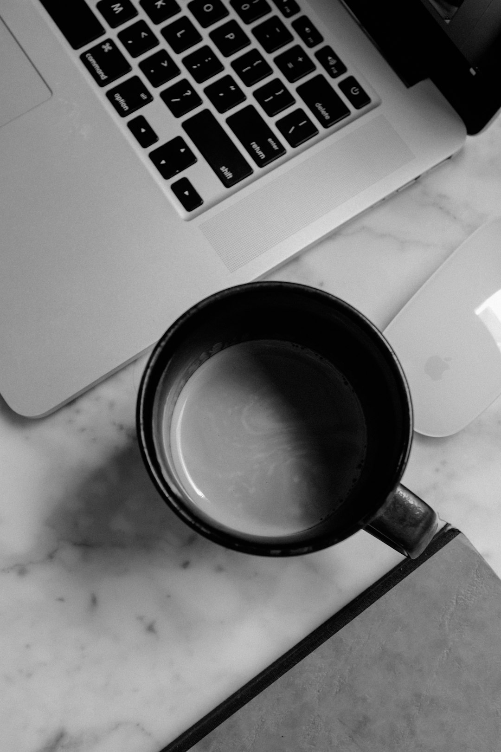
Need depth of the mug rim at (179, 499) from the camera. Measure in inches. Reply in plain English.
From where the picture was taken, the mug rim at (179, 499) is about 14.1 in away.

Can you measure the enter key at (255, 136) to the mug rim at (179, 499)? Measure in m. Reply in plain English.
The enter key at (255, 136) and the mug rim at (179, 499) sit about 0.181 m from each other.

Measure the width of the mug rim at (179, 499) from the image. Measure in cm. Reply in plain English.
Side to side, the width of the mug rim at (179, 499) is about 10.4 cm.

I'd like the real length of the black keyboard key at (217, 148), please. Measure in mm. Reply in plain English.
The length of the black keyboard key at (217, 148) is about 37 mm.

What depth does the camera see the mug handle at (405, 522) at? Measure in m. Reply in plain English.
The depth of the mug handle at (405, 522) is 0.386 m.

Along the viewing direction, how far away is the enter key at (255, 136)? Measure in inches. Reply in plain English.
Looking through the camera, the enter key at (255, 136) is about 17.4 in away.

